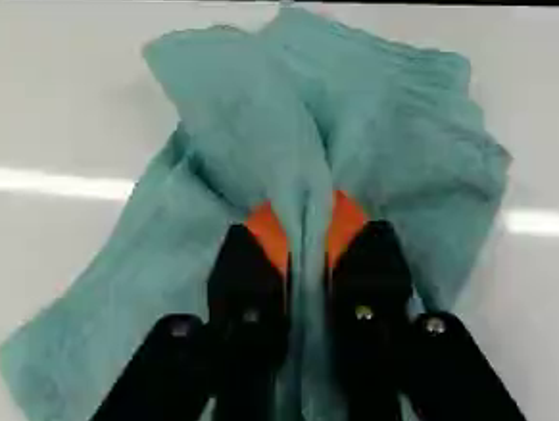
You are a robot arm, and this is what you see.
**Question:** distance from camera to the surface at column 529, row 41?
A) 65.0 centimetres B) 23.6 centimetres C) 39.2 centimetres
**Answer:** B

**Question:** Depth comparison between the surface at column 314, row 268 and the surface at column 379, row 110: which is farther?
A) the surface at column 314, row 268 B) the surface at column 379, row 110
**Answer:** B

**Question:** When you look at this photo, can you tell me which of the two, the surface at column 304, row 262 or the surface at column 14, row 358, is positioned farther away from the camera that took it?
A) the surface at column 304, row 262 B) the surface at column 14, row 358
**Answer:** B

**Question:** depth from camera for the surface at column 302, row 172
A) 15.0 centimetres B) 31.2 centimetres
**Answer:** A

**Question:** How far is the surface at column 33, row 293 from where the picture was taken?
A) 10.3 centimetres B) 21.8 centimetres C) 15.0 centimetres D) 31.8 centimetres
**Answer:** B

**Question:** What's the spatial distance between the surface at column 304, row 262 and the surface at column 302, row 172?
A) 3.1 centimetres B) 4.3 centimetres
**Answer:** A

**Question:** How long would a straight line from the surface at column 33, row 293 to the surface at column 14, row 358 be?
A) 4.6 centimetres B) 3.2 centimetres
**Answer:** B

